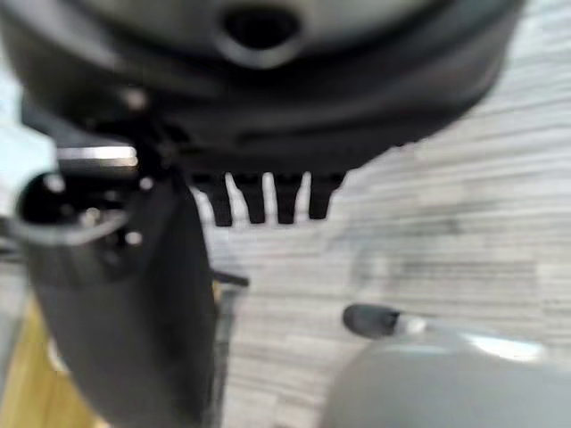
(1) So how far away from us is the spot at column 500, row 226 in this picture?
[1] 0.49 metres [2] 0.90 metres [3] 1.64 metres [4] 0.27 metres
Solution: [1] 0.49 metres
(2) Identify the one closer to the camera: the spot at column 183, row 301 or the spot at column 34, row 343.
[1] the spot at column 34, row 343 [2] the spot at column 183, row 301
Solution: [2] the spot at column 183, row 301
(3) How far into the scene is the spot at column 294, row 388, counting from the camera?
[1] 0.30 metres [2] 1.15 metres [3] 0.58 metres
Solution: [3] 0.58 metres
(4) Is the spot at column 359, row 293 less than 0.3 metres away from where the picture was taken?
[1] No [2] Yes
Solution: [1] No
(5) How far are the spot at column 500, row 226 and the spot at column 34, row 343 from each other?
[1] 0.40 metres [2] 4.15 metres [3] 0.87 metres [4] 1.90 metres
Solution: [3] 0.87 metres
